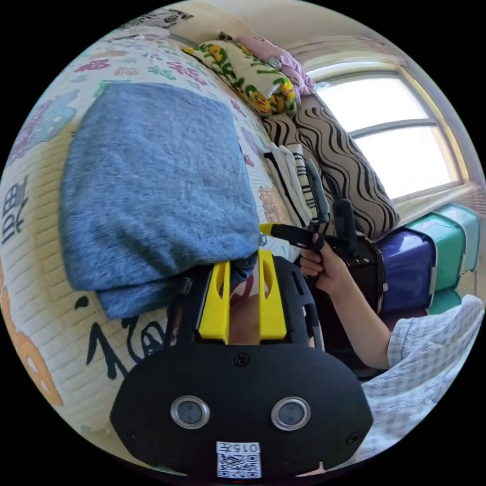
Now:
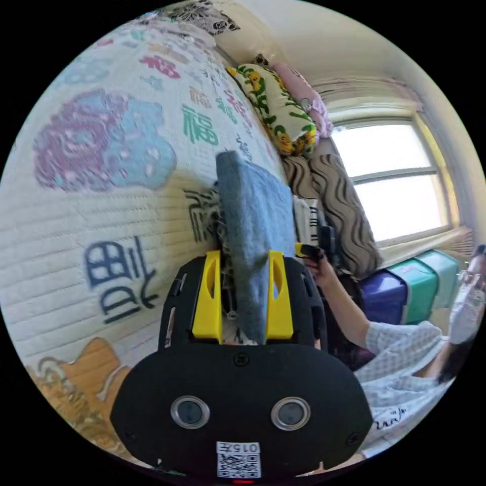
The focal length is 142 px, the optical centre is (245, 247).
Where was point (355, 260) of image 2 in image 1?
[367, 218]
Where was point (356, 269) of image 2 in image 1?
[370, 229]
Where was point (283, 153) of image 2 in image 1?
[262, 114]
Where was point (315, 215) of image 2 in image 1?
[302, 162]
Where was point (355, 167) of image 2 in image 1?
[350, 122]
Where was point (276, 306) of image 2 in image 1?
moved
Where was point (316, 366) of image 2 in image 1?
on the gripper
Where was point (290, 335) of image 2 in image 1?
on the gripper
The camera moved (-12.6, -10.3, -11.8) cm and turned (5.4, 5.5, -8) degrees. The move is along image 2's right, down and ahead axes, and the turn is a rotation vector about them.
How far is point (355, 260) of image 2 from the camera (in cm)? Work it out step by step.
Same point in image 1: (367, 218)
Lens distortion: too large to triangulate
Estimated depth: about 87.1 cm
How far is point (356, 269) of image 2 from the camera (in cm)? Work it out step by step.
Same point in image 1: (370, 229)
Lens distortion: too large to triangulate
Estimated depth: about 87.6 cm
